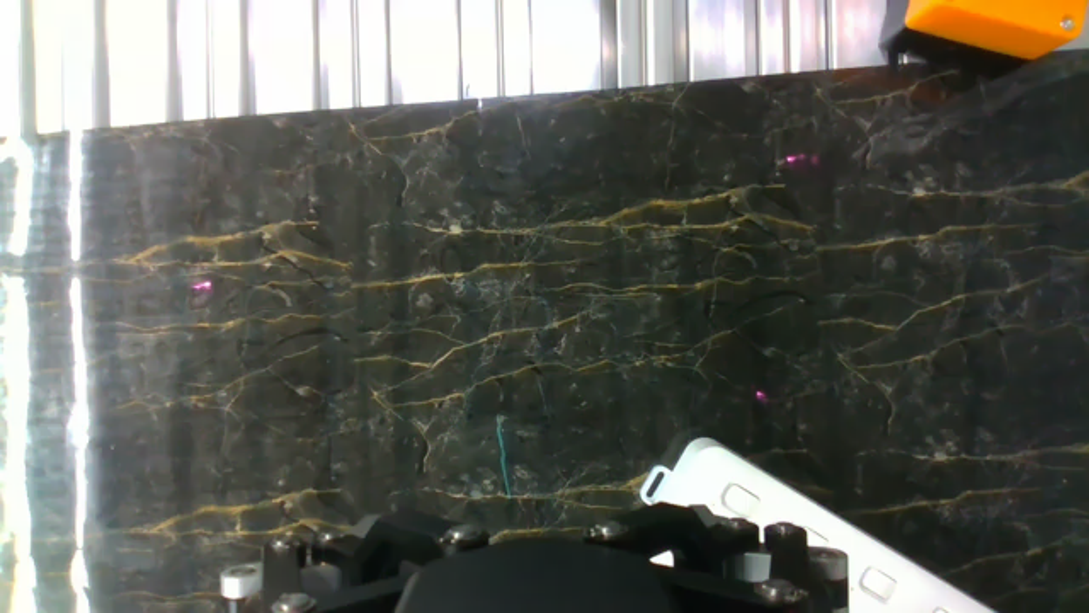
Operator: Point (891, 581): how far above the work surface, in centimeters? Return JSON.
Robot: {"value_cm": 2.7}
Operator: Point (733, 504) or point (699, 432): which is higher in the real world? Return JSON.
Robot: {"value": "point (733, 504)"}
